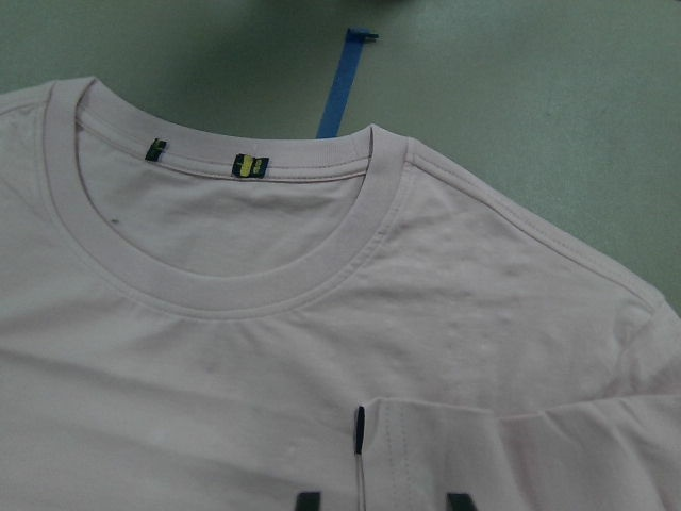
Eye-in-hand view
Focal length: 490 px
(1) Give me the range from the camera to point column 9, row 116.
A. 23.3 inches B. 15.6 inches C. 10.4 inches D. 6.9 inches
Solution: C.
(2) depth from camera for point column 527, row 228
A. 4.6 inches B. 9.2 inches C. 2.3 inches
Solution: B.
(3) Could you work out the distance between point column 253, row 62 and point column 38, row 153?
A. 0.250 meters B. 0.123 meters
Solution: B.
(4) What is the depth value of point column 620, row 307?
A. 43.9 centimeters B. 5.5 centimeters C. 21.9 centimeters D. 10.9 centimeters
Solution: C.
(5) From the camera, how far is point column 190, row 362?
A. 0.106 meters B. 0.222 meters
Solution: B.
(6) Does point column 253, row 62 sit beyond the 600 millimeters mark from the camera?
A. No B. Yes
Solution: A.
